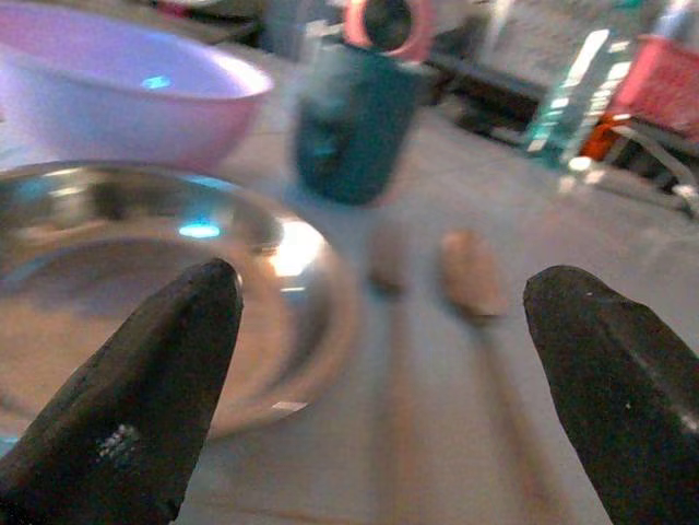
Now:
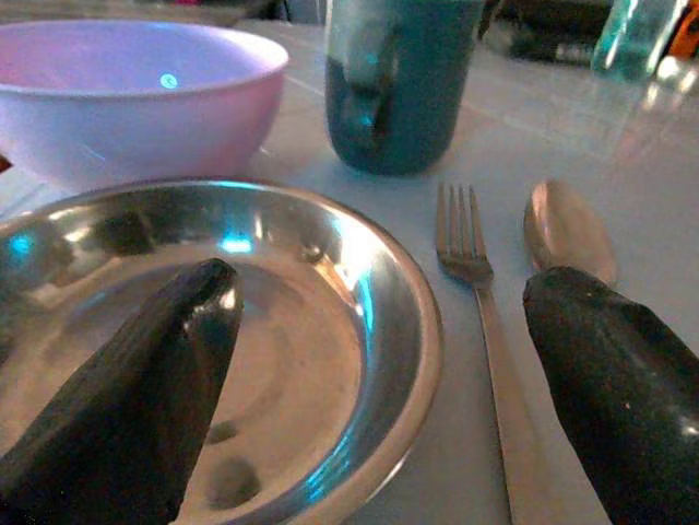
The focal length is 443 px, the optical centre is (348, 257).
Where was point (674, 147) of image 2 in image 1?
[570, 225]
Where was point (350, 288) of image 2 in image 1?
[290, 279]
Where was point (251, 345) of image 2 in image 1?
hidden
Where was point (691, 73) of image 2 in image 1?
[601, 173]
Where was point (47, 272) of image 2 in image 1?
[32, 218]
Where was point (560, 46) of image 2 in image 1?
[497, 126]
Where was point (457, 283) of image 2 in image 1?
[377, 294]
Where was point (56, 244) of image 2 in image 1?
[45, 197]
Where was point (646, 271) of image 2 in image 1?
hidden
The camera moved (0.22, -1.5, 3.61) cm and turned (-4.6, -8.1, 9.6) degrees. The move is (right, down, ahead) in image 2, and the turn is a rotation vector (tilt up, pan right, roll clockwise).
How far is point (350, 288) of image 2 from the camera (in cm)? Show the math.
Same point in image 1: (290, 279)
Lens distortion: small
With the camera's turn undone = (290, 279) rotated by (4.6, 8.1, -9.6) degrees = (354, 248)
Shift in y = 248 - 288 = -40 px
Pixels from centre = 248 - 257 = -9 px
Depth = (focal length × move down - pixels from centre × move ahead) / shift = (443 × (-1.5) - (-9) × 3.61) / (-40) = (-664.5 - (-32.49)) / (-40) = -632.01 / (-40) = 15.8 cm
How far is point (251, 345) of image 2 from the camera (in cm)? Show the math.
Same point in image 1: hidden, so can't triangulate
Depth by eye ≈ 14.7 cm
